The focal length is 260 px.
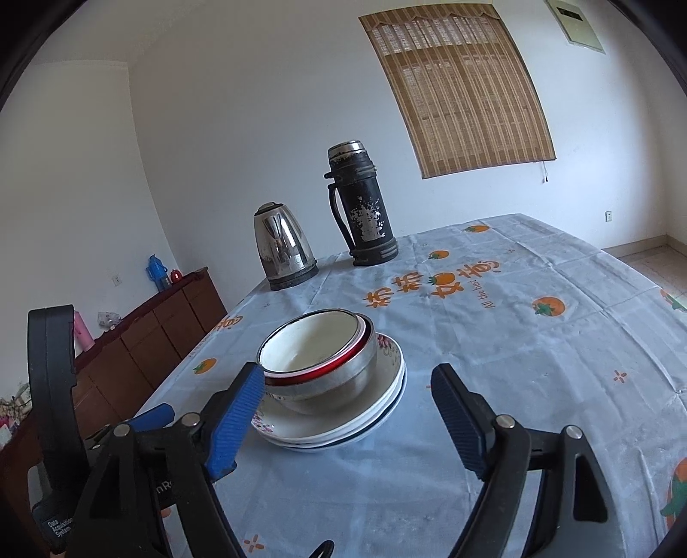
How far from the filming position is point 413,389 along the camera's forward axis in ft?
0.890

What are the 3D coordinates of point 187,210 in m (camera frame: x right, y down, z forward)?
(-1.579, -0.847, 2.187)

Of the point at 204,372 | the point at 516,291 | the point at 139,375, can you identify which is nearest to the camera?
the point at 516,291

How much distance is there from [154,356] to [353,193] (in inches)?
78.36

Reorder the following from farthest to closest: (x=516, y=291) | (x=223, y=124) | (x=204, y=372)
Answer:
(x=223, y=124) → (x=204, y=372) → (x=516, y=291)

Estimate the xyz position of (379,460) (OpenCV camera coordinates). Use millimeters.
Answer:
(30, 148, 202)

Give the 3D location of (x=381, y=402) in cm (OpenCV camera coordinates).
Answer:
(2.9, 8.8, 20.4)

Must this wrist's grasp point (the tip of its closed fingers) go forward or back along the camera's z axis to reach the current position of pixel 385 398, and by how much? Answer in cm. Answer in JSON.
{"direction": "forward", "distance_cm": 7.7}

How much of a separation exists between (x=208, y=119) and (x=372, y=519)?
2.706m

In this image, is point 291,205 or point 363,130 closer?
point 363,130

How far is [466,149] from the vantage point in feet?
5.203

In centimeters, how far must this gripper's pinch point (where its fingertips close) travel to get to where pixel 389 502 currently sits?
13.6

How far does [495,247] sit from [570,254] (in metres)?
0.192

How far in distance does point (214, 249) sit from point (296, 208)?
965 millimetres

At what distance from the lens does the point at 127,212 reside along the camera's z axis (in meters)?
1.892

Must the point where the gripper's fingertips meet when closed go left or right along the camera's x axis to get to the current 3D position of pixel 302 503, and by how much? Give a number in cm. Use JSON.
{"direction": "left", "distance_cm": 4.0}

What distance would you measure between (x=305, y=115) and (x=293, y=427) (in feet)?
6.847

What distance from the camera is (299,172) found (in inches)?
73.49

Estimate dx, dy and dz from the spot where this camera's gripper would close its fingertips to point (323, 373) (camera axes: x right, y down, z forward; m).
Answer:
(-0.019, 0.025, 0.071)

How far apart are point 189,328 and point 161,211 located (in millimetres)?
1360

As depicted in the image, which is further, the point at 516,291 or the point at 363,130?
the point at 363,130

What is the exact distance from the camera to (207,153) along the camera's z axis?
190.0cm

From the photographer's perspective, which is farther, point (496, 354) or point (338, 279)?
point (338, 279)

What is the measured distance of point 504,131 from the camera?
1432 millimetres

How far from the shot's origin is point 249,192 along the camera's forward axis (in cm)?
200.9

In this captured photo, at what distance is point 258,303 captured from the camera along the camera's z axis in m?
0.706

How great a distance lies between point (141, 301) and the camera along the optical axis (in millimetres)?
2010
